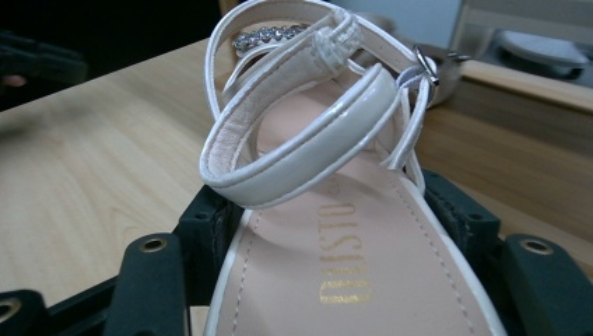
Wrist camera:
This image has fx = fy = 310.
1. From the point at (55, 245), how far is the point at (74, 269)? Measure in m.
About 0.034 m.
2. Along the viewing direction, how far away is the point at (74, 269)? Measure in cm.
It's roughly 21.8 cm from the lens.
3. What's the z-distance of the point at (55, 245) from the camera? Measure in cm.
I'd say 23.4 cm.
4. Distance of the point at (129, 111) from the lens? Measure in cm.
The depth is 37.5 cm.
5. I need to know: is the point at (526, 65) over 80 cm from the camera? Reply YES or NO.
YES.
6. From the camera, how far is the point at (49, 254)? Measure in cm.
Around 22.8 cm.
